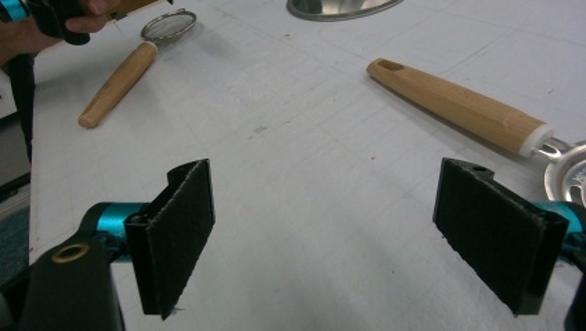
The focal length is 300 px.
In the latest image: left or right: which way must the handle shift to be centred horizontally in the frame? Left.
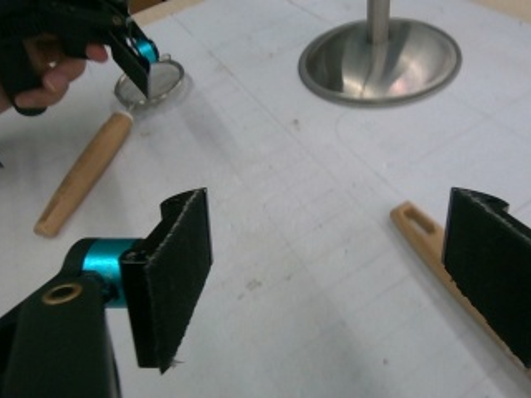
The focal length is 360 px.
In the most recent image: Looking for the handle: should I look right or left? Left.
